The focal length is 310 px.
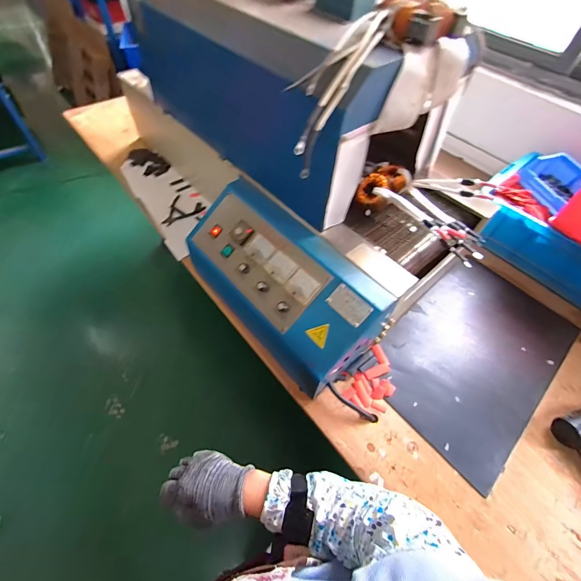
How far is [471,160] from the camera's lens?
4.113 ft

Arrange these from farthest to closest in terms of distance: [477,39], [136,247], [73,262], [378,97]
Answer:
1. [136,247]
2. [73,262]
3. [477,39]
4. [378,97]

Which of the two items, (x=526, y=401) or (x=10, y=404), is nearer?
(x=526, y=401)

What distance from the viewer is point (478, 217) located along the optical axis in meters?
0.771

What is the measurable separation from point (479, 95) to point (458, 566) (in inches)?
61.45

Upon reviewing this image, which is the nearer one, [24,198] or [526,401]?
[526,401]

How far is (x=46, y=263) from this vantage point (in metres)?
2.130

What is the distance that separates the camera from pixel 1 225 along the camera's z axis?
190.3 cm

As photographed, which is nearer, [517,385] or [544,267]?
[517,385]

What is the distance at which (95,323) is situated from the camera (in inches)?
96.59

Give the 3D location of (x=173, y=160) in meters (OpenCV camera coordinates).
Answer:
(-0.491, -0.545, 1.289)

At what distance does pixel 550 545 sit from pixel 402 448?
0.320 meters

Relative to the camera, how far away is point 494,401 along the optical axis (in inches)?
27.42

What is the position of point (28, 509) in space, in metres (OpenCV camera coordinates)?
(-0.969, 0.810, 1.138)

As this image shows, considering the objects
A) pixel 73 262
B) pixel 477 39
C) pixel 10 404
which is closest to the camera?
pixel 477 39

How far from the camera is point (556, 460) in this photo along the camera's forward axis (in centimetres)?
67.2

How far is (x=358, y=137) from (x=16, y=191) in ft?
7.404

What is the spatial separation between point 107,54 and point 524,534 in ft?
10.195

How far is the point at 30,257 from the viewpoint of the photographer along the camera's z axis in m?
2.058

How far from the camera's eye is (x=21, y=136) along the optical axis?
82.56 inches

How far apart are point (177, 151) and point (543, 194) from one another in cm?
130.5

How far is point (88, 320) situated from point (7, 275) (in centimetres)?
59.2

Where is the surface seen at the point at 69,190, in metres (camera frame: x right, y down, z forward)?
(-1.466, -0.662, 2.040)
